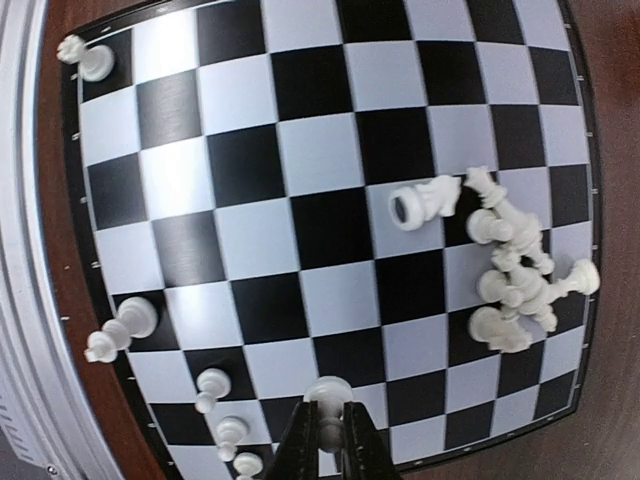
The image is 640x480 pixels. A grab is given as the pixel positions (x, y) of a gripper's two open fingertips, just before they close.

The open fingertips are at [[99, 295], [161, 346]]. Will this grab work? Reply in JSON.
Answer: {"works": true}

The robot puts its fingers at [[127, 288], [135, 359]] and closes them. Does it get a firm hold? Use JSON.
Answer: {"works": true}

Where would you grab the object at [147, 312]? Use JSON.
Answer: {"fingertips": [[101, 294], [157, 351]]}

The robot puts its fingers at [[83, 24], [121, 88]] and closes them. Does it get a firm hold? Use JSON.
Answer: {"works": true}

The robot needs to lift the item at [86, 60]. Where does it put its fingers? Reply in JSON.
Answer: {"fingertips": [[76, 97], [116, 28]]}

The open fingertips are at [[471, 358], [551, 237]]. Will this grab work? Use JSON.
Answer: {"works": true}

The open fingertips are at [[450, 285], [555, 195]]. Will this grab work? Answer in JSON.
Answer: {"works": true}

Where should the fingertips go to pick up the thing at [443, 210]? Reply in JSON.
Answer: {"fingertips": [[466, 277], [543, 207]]}

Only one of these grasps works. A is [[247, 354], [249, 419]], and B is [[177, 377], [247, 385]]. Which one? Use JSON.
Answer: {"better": "B", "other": "misses"}

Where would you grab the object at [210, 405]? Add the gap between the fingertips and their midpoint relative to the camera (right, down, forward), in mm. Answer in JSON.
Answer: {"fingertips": [[209, 360], [215, 412]], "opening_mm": 31, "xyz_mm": [-54, 71, 145]}

